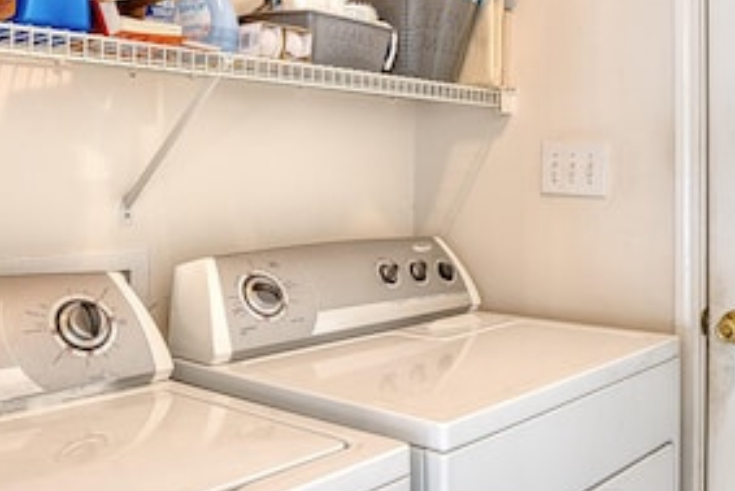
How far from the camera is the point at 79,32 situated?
4.13 feet

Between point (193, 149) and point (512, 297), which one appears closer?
point (193, 149)

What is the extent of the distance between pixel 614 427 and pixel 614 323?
1.54 feet

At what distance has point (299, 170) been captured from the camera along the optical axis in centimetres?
201

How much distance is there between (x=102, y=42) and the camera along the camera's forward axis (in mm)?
1280

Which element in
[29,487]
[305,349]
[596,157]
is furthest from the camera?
[596,157]

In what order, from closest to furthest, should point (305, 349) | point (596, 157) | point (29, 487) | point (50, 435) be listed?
point (29, 487)
point (50, 435)
point (305, 349)
point (596, 157)

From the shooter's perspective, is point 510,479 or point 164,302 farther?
point 164,302

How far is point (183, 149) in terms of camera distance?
1772 millimetres

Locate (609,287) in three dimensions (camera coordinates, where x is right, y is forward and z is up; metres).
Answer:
(0.57, 1.98, -0.10)

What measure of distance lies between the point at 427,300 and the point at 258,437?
85 cm

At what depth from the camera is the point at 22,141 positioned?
153 cm

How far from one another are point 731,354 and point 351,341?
0.82 m

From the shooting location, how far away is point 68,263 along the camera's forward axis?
1587mm

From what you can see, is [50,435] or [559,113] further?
[559,113]

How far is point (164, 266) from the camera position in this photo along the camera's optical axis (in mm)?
1747

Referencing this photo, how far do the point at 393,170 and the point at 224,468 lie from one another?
133cm

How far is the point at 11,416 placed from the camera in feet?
4.13

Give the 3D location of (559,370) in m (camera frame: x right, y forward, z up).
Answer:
(0.33, 1.47, -0.21)

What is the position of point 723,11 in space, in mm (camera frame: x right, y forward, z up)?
(772, 1797, 507)

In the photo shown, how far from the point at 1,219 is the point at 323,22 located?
0.67 metres

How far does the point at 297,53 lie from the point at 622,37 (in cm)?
80

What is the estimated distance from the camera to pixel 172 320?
5.26ft
